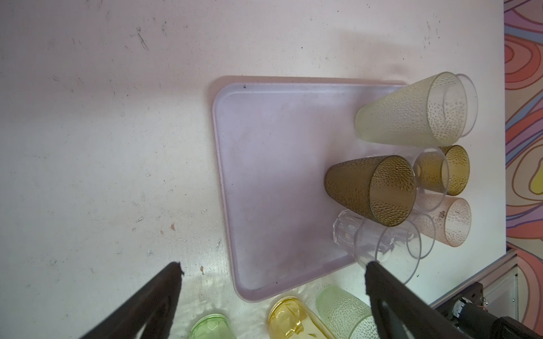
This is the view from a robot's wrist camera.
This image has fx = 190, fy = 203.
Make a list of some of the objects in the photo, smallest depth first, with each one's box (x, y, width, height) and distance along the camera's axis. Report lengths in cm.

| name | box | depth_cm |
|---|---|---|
| frosted pale green cup | [316, 286, 63, 53] | 26.1 |
| lavender tray | [213, 83, 186, 218] | 26.5 |

